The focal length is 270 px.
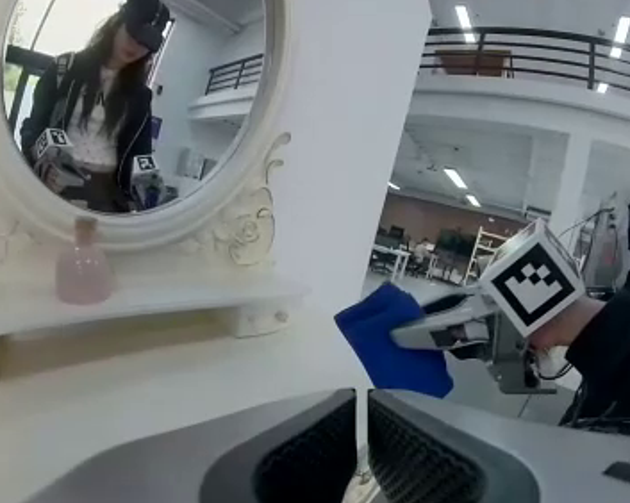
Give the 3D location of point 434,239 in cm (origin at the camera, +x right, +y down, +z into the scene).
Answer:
(223.8, -22.9, 471.6)

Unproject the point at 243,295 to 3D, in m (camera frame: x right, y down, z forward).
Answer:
(-0.129, 0.077, 0.485)

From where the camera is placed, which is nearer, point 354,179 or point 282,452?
point 282,452

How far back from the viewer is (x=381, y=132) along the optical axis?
888mm

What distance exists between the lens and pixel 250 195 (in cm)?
56.2

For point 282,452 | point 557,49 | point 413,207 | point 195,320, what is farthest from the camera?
point 413,207

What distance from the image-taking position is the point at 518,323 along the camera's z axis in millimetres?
171

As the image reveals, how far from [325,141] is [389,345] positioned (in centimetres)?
57.1

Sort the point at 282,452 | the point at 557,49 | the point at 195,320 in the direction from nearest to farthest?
the point at 282,452 < the point at 195,320 < the point at 557,49

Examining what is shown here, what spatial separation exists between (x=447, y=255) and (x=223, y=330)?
4801mm

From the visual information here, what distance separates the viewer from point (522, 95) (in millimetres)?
1961

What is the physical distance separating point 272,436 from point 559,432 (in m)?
0.08

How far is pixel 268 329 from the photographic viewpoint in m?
0.54

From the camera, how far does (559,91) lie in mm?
1703

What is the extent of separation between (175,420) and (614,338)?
0.47 metres

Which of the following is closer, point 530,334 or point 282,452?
point 282,452

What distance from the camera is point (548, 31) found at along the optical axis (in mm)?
1813

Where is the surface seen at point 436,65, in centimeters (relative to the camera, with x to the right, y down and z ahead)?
(142.4, -239.8, 276.5)

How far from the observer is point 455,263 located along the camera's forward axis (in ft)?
14.59

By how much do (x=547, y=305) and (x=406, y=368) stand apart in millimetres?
159

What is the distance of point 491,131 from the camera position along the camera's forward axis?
2.50m

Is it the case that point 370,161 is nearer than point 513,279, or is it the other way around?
point 513,279

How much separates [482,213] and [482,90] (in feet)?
8.66
